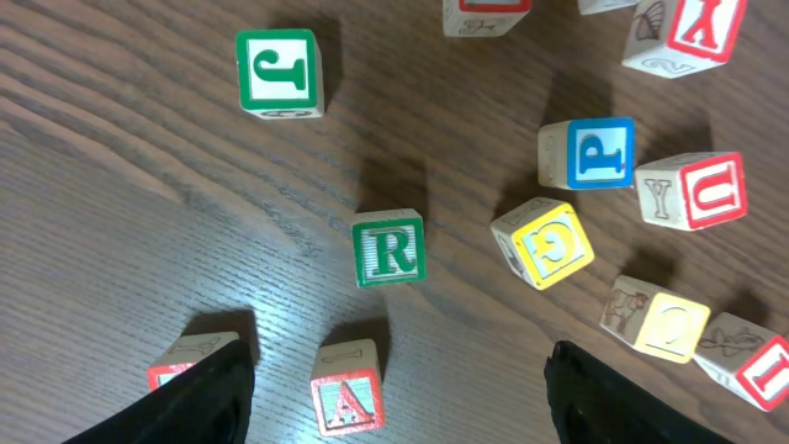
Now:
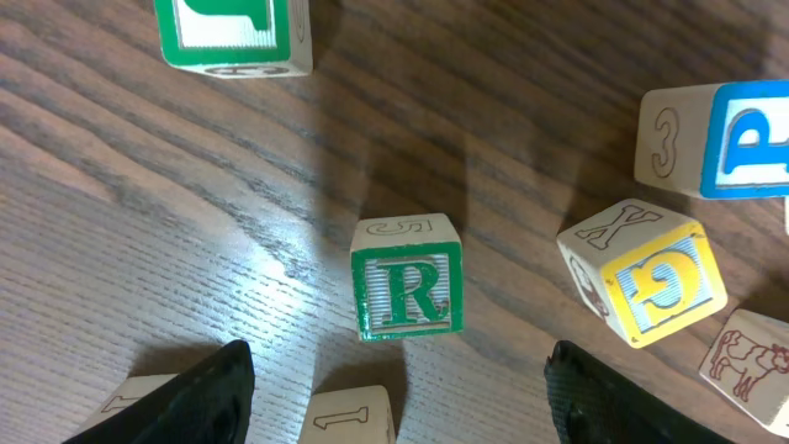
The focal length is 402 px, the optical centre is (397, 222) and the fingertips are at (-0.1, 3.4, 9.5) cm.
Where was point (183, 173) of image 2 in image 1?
[233, 182]
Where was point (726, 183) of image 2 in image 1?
[582, 179]
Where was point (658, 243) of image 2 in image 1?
[546, 218]
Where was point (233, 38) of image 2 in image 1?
[283, 94]
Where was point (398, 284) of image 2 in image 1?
[382, 247]
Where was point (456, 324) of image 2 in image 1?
[421, 274]
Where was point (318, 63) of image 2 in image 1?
[327, 109]
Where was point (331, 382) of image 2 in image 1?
[333, 337]
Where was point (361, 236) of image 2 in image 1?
[357, 219]
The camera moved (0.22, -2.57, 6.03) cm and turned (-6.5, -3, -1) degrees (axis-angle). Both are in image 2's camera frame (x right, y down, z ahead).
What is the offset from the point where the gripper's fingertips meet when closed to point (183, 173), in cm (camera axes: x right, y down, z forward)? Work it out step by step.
In image 1: (233, 182)
Lens distortion: small
Corrected for the turn = (233, 182) rotated by (6.5, 3, 1) degrees = (255, 134)
Parallax in x = 255 - 183 = 72 px
Pixels from centre = 255 - 397 = -142 px
Depth = (focal length * move right - pixels from centre * move ahead) / parallax = (402 * 0.22 - (-142) * 6.03) / 72 = (88.44 - (-856.26)) / 72 = 944.7 / 72 = 13.1 cm
Right of the camera = (x - centre x) * depth / focal length = (183 - 397) * 13.1 / 402 = -7.0 cm
Down from the camera = (y - centre y) * depth / focal length = (173 - 222) * 13.1 / 402 = -1.6 cm
Offset = (right, down, depth) - fingertips = (-7.0, -1.6, 13.1) - (-0.1, 3.4, 9.5) = (-6.9, -5.0, 3.6) cm
Would the fingertips close on that exact spot? no
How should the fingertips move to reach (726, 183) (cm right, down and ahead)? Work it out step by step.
In image 1: (582, 179)
Lens distortion: small
Corrected for the turn = (582, 179) rotated by (6.5, 3, 1) degrees = (613, 134)
Parallax in x = 613 - 726 = -113 px
Pixels from centre = 613 - 397 = 216 px
Depth = (focal length * move right - pixels from centre * move ahead) / parallax = (402 * 0.22 - 216 * 6.03) / (-113) = (88.44 - 1302.48) / (-113) = -1214.04 / (-113) = 10.7 cm
Right of the camera ~ 8.9 cm
Down from the camera ~ -1.1 cm
Offset = (right, down, depth) - fingertips = (8.9, -1.1, 10.7) - (-0.1, 3.4, 9.5) = (9.0, -4.5, 1.2) cm
Would the fingertips close on that exact spot? no
